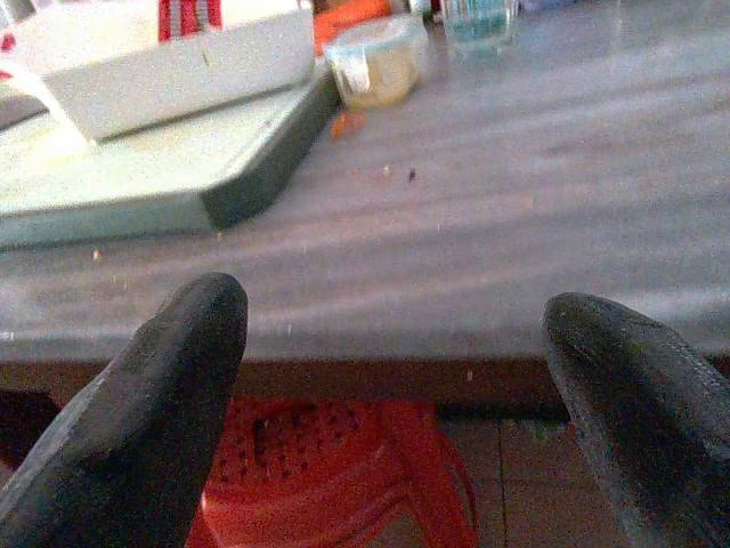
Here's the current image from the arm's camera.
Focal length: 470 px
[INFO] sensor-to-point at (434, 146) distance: 269 millimeters.
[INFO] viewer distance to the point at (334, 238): 206 millimeters.
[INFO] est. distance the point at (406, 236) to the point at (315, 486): 310 millimeters.
